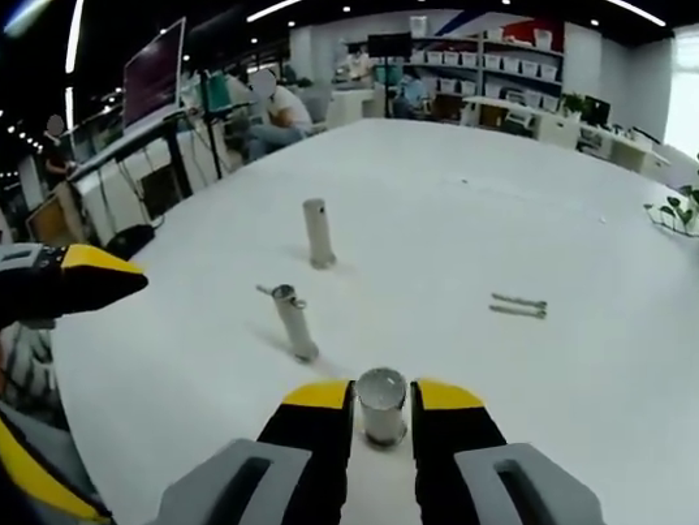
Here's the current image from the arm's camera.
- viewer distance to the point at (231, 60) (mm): 4243
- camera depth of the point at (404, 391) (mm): 97
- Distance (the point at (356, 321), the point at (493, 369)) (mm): 109
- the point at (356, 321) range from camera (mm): 211
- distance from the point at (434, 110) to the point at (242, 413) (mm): 5465
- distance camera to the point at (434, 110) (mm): 4447
